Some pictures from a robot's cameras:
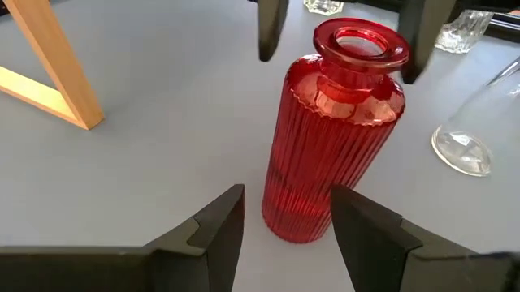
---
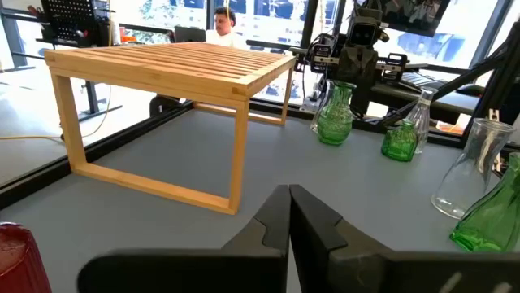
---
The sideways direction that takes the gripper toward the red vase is left.
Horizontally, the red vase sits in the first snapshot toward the right.
